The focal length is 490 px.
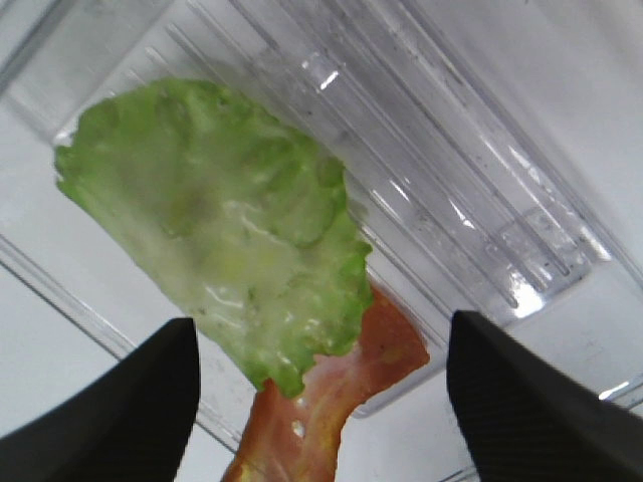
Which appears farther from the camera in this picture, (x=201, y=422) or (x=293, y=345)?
(x=201, y=422)

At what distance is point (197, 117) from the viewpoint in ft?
0.482

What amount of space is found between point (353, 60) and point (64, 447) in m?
0.135

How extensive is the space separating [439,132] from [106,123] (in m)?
0.104

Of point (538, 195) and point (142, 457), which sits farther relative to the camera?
point (538, 195)

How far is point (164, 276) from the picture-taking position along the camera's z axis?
154mm

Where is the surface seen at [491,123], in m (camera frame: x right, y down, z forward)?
(0.057, -0.032, 0.167)

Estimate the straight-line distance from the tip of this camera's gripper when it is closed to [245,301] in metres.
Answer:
0.045

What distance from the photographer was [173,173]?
0.145m

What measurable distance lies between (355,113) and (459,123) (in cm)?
3.5

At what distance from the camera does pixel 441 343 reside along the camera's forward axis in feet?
0.659

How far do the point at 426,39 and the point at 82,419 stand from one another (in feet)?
0.459

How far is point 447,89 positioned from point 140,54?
104 mm

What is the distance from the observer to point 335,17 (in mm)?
160

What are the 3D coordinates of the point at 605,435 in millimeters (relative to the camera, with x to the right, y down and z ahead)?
(39, 30, 69)

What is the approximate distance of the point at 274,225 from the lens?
15.5 cm

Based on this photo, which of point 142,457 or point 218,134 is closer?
point 142,457

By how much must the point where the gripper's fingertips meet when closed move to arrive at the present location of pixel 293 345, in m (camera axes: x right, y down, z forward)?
(-0.009, 0.010, 0.044)

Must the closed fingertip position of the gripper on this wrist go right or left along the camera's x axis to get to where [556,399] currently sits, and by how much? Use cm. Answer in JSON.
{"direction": "right", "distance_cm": 3.8}

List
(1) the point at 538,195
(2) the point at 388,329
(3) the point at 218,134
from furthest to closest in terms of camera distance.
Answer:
(2) the point at 388,329 > (1) the point at 538,195 > (3) the point at 218,134

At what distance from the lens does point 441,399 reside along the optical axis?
212 mm

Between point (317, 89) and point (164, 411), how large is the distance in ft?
0.367

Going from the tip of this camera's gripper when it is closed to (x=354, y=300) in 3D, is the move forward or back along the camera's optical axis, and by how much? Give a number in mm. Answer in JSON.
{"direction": "forward", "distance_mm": 44}

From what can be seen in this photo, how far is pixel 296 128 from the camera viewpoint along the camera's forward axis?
0.173 metres

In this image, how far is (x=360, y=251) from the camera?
168 mm

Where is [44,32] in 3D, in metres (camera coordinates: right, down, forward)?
(-0.094, -0.064, 0.171)

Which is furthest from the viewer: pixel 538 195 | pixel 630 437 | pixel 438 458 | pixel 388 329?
pixel 438 458
